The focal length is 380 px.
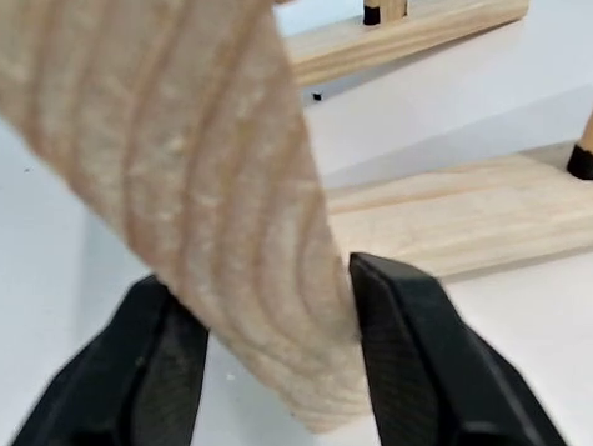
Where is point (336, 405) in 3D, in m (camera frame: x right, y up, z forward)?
(0.012, -0.053, 0.106)

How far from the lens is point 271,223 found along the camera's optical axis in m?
0.062

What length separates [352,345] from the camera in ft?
0.282

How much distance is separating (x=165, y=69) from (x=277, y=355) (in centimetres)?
5.7

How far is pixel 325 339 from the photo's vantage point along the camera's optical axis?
80 millimetres

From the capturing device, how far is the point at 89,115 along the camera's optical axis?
50 mm

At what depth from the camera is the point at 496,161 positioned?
0.542ft

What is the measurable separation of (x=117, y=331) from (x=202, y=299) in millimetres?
15

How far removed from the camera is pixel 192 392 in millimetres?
70

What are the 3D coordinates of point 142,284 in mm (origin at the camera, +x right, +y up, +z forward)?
(-29, -11, 69)

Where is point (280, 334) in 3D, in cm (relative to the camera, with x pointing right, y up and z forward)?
(-0.3, -2.2, 7.5)

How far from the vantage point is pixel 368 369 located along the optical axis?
0.254 ft

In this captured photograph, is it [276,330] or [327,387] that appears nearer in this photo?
[276,330]

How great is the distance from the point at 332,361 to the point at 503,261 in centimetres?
8.8

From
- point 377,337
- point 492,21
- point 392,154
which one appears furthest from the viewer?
point 492,21

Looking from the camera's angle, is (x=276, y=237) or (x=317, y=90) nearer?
(x=276, y=237)

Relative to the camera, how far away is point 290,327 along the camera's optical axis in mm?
74

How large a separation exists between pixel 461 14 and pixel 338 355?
272mm

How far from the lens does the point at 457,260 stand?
0.456 feet

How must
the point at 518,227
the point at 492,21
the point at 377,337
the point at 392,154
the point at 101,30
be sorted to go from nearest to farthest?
the point at 101,30, the point at 377,337, the point at 518,227, the point at 392,154, the point at 492,21

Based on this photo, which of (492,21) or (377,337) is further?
(492,21)

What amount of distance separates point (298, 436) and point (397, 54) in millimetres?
244

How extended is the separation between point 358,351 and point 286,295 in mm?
30
